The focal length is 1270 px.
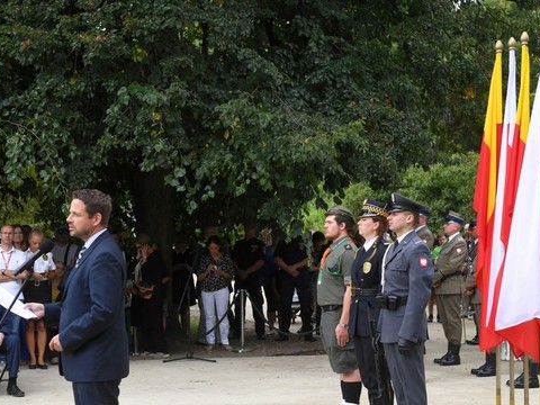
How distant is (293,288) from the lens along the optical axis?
836 inches

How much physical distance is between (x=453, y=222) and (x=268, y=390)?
3.72m

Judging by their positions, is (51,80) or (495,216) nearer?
(495,216)

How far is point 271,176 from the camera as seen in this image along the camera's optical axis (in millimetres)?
15838

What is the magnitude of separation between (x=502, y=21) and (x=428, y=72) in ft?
5.38

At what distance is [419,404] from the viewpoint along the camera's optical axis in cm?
1007

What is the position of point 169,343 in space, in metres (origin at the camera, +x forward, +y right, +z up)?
(19.05, -1.52, -2.13)

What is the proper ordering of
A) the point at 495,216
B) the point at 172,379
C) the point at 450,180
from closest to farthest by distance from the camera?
the point at 495,216, the point at 172,379, the point at 450,180

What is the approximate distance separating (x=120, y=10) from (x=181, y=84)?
1.29 meters

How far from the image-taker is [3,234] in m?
16.1

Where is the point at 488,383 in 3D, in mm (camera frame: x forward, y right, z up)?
(14412, 2472, -2041)

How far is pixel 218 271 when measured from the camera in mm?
18735

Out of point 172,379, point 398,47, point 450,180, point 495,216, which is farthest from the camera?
point 450,180

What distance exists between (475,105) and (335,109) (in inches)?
149

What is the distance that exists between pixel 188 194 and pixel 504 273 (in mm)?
7004

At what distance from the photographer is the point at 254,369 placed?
53.5ft

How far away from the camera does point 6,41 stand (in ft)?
52.7

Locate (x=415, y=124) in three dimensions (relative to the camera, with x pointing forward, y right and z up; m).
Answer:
(17.17, 1.96, 1.06)

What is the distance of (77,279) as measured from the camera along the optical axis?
7.90 metres

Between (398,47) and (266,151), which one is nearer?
(266,151)

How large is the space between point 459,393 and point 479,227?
315 cm

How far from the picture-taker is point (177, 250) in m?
20.4

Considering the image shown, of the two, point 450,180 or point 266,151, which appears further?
point 450,180
